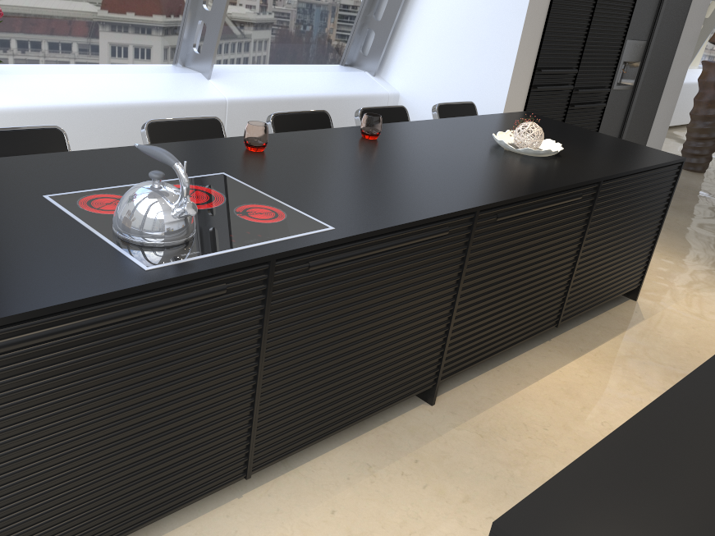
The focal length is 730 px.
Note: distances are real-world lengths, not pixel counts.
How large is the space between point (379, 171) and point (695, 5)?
5182 mm

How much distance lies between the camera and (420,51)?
18.3 feet

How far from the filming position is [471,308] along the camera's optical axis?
9.44 ft

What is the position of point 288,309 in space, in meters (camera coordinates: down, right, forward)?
(0.12, -0.20, 2.07)

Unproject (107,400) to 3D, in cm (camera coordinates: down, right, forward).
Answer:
(32, -60, 173)

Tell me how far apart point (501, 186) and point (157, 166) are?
4.30 feet

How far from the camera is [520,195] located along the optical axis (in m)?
2.80

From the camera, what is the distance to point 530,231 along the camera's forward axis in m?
2.98

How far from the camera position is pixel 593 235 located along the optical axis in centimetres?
346

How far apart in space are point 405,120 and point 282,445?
7.67 ft

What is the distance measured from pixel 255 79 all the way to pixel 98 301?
3702mm

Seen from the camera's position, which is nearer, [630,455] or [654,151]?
[630,455]

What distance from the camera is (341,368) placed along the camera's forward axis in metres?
2.39

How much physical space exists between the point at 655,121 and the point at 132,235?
6286 mm

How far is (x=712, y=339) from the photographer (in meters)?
3.93

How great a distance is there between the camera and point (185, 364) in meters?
1.87

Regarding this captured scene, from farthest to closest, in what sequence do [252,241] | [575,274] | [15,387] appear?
1. [575,274]
2. [252,241]
3. [15,387]

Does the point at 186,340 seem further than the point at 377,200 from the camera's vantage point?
No

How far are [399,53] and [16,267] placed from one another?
4548 millimetres

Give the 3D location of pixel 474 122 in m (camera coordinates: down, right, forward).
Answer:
(-0.79, 0.63, 3.96)

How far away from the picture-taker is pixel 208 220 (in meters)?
2.09

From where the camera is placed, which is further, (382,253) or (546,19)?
(546,19)

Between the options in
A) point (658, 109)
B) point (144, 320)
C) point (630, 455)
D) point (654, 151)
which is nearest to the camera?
point (630, 455)
